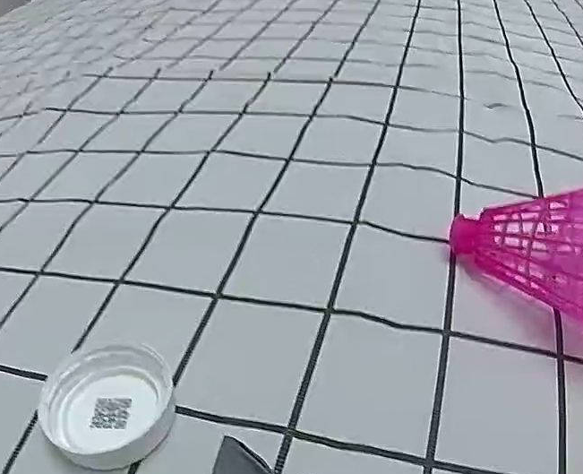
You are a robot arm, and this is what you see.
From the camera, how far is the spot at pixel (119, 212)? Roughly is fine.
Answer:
Maybe 23 centimetres.
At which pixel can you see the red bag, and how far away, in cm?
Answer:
This photo doesn't show any red bag.
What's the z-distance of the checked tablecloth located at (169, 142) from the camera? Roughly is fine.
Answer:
Its depth is about 28 centimetres.
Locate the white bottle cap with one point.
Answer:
(107, 406)
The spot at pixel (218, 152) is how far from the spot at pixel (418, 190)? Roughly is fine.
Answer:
My estimate is 10 centimetres.
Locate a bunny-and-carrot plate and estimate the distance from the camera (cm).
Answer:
I can't spot any bunny-and-carrot plate.
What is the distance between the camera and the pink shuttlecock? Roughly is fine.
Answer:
About 15 centimetres from the camera.
